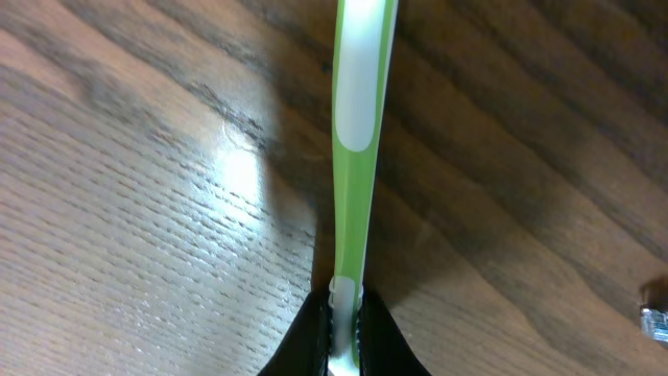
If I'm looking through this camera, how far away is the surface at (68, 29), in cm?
Roughly 6.9 cm.
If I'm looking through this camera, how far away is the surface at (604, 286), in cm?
Roughly 9.0 cm.
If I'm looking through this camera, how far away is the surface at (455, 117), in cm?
Roughly 7.3 cm.
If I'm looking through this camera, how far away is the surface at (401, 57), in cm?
Roughly 6.8 cm.
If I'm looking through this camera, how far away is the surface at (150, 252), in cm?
Roughly 9.3 cm.
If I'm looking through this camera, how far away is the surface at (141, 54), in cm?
Roughly 7.1 cm.
